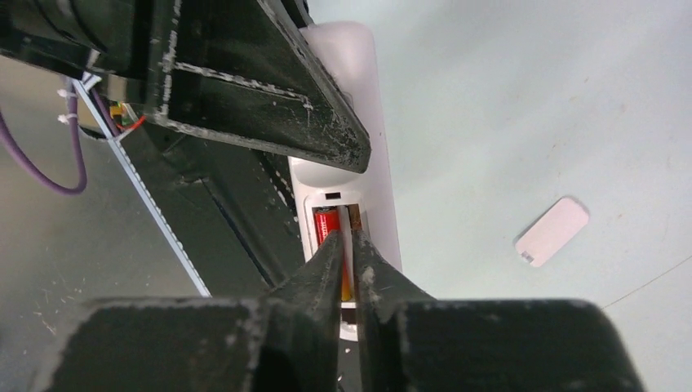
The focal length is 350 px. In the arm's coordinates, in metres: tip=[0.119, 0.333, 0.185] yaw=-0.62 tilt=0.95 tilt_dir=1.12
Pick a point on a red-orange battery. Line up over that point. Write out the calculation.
Red-orange battery: pixel (327, 222)
Going straight down, the gripper lands at: (391, 224)
Offset right in the image: about -0.010 m
Offset up in the image: about 0.007 m
Image right, in the arm's axes = (cos(yaw), sin(yaw)) = (cos(-0.62), sin(-0.62)) = (0.814, -0.581)
Image up, in the arm's axes = (-sin(yaw), cos(yaw)) = (0.581, 0.814)
Move = offset right * image right + offset up * image up = -0.010 * (0.814, -0.581) + 0.007 * (0.581, 0.814) = (-0.004, 0.012) m
Goal = tip + move = (0.119, 0.333) + (-0.004, 0.012) = (0.115, 0.345) m
Distance to move = sqrt((-0.004)^2 + 0.012^2) = 0.013 m
Already lined up (within 0.02 m)? 0.013 < 0.02, so yes
